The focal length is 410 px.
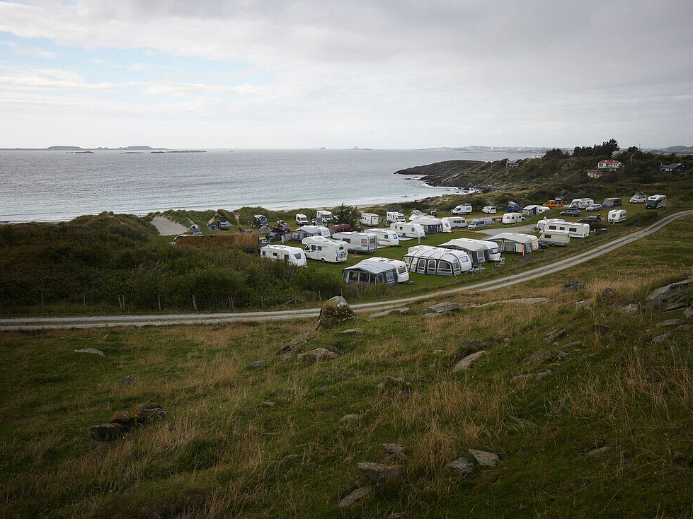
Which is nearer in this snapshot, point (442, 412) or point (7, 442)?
point (442, 412)

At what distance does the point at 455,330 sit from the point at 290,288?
1689 centimetres

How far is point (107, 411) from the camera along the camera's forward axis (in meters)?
9.29

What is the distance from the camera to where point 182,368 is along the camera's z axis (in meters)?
13.0

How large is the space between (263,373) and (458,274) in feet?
76.2

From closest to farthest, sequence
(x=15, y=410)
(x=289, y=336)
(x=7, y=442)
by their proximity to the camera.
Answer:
(x=7, y=442)
(x=15, y=410)
(x=289, y=336)

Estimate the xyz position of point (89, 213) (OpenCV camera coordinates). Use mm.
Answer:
(-46745, -8437, 76735)

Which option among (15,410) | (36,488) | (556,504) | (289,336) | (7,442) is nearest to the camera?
(556,504)

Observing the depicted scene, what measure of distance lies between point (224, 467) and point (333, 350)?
20.9 feet

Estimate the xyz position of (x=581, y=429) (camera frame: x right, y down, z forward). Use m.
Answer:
(2.95, 2.14, 5.09)

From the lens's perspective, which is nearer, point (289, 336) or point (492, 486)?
point (492, 486)

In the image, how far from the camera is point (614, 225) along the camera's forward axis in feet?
162

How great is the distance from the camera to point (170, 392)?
10191 millimetres

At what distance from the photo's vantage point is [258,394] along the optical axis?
354 inches

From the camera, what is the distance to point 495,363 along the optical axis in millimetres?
8014

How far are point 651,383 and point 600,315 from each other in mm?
3366

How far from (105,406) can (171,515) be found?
6011 mm

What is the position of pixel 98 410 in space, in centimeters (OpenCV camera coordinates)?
(-555, 338, 941)

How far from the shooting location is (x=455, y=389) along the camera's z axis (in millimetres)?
6984

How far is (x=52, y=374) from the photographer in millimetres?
12357

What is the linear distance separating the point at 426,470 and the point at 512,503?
3.42ft

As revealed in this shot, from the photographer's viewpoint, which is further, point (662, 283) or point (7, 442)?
point (662, 283)

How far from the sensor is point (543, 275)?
93.9 feet
